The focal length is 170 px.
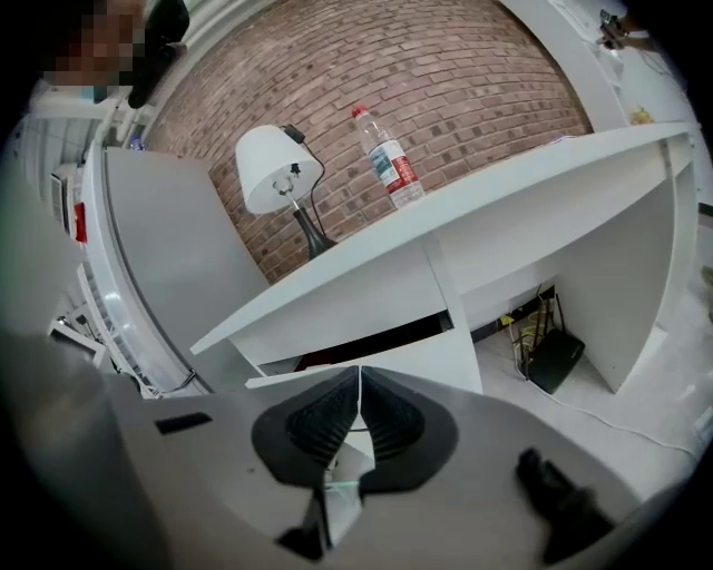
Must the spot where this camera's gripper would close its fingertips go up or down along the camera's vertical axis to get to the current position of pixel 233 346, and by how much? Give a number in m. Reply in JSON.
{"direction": "down", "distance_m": 0.155}

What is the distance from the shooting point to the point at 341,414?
0.086 metres

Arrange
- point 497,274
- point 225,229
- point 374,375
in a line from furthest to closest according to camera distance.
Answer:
point 225,229, point 497,274, point 374,375

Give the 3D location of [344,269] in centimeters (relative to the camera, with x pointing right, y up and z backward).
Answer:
(-0.6, 0.6, -7.3)

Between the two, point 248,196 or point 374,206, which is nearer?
point 248,196

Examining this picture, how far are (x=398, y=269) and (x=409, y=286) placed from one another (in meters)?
0.017

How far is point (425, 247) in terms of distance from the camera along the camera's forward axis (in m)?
0.119

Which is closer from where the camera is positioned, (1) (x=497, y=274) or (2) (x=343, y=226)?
(1) (x=497, y=274)

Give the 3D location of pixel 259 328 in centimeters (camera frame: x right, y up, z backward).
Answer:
(-13.0, -6.1, -19.9)

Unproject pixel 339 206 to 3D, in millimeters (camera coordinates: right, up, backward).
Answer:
(-77, 316, -661)

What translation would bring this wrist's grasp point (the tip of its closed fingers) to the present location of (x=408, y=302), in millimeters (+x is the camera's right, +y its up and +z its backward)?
(50, 36, -34)

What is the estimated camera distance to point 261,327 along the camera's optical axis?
196 millimetres

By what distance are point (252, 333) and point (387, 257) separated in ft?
0.682

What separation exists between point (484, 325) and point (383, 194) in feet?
2.511

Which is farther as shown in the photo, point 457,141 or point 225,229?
point 225,229

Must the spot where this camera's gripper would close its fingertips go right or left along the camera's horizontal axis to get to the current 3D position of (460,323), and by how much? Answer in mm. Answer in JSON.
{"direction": "right", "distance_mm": 100}

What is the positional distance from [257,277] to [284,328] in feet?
2.083

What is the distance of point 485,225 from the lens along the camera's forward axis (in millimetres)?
107

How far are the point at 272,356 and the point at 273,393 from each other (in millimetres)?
192

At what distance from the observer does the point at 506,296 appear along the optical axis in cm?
50.2

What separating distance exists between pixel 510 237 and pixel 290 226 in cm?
77.5

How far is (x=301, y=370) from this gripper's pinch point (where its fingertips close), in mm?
260

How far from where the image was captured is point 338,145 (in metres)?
0.572

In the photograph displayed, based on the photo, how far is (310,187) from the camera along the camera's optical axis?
0.453 metres

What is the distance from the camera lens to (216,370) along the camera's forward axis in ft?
1.201

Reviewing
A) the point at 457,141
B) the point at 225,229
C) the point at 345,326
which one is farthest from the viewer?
the point at 225,229

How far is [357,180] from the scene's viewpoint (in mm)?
619
